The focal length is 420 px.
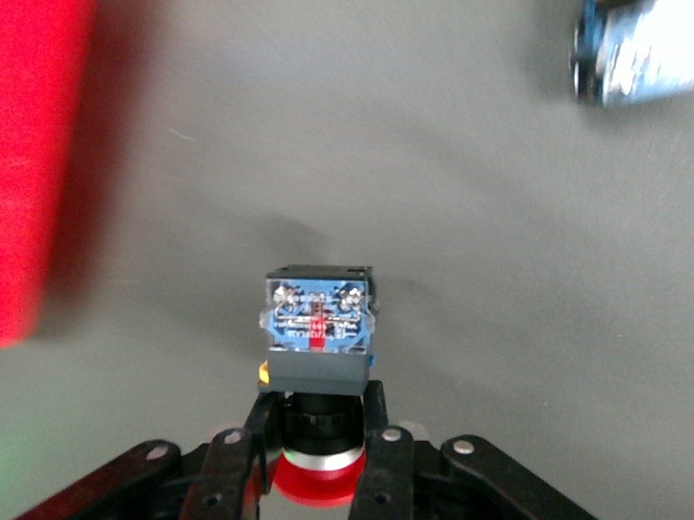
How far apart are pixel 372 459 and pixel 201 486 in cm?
4.1

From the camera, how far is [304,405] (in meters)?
0.141

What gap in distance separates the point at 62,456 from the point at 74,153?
210 millimetres

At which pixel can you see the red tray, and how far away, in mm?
[31,163], 173 mm

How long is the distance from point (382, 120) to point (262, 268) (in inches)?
3.54

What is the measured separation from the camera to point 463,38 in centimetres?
16.0

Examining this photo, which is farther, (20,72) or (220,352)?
(220,352)

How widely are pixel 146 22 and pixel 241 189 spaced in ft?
0.254

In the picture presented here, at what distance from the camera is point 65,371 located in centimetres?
25.3

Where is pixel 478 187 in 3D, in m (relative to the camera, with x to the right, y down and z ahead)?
(0.055, -0.033, 0.179)

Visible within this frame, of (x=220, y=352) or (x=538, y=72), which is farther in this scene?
(x=220, y=352)

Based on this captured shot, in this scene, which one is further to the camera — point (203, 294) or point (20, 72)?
point (203, 294)

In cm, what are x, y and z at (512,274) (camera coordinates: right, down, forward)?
(7.4, 0.5, 19.1)

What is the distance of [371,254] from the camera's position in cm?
19.7

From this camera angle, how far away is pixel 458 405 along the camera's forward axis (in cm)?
22.0

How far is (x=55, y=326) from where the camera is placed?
241mm

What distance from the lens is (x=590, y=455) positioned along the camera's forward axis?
219 millimetres

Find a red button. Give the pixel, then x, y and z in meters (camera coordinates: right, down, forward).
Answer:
(318, 325), at (-0.010, 0.019, 0.134)

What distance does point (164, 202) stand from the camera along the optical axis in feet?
0.666
